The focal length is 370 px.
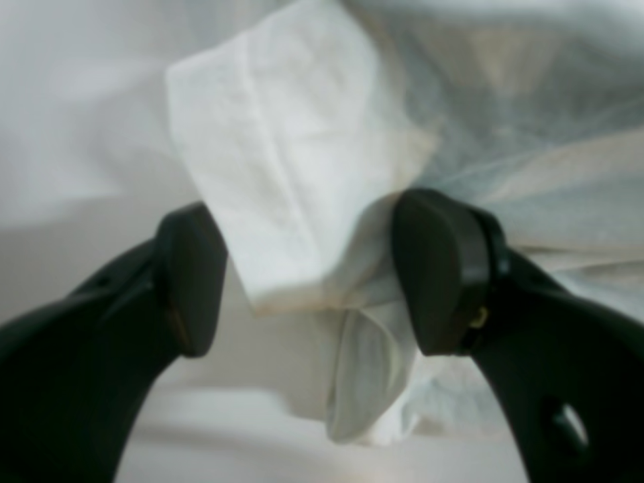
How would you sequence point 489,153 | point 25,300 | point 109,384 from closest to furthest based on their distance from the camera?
point 109,384
point 489,153
point 25,300

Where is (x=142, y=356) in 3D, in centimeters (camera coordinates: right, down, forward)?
(-3.8, 2.4, 7.7)

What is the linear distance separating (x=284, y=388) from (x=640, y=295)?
12.6cm

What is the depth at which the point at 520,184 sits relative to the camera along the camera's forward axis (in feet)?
0.325

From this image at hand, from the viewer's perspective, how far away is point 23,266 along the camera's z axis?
5.73 inches

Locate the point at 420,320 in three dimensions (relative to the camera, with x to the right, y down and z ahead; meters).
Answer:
(0.024, 0.019, 0.088)

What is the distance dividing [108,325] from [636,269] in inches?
5.26

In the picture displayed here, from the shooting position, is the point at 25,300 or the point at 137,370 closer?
the point at 137,370

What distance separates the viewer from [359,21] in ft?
0.297

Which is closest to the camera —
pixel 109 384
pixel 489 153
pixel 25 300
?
pixel 109 384

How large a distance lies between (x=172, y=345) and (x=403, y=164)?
75mm

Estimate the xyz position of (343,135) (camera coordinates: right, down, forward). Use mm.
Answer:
(6, -28, 96)

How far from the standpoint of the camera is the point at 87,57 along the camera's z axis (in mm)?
115

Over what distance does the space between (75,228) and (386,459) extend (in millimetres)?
159

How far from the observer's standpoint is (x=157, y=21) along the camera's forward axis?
110 millimetres

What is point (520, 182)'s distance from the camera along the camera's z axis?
99mm

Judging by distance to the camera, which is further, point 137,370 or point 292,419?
point 292,419

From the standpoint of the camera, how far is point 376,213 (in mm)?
102

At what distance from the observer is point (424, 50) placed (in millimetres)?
91

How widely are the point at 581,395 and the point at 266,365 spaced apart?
0.112m

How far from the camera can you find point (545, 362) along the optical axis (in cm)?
6.7

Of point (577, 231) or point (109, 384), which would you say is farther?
point (577, 231)

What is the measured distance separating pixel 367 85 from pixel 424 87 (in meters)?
0.015
